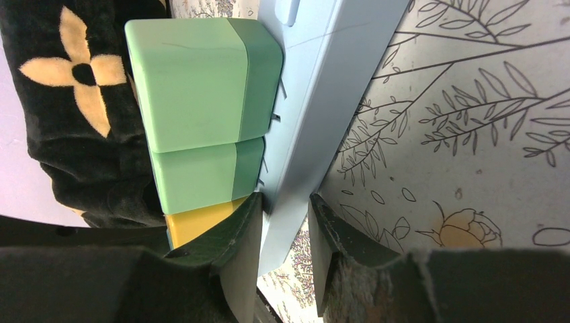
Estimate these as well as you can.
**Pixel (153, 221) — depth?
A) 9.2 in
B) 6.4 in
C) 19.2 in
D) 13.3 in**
D

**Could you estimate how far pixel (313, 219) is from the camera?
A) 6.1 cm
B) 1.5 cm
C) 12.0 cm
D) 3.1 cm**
C

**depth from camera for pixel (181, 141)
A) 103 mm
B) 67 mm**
A

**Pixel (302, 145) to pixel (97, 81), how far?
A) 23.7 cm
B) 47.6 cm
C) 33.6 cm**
C

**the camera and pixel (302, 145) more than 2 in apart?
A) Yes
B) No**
A

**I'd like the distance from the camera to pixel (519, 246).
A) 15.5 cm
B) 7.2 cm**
B

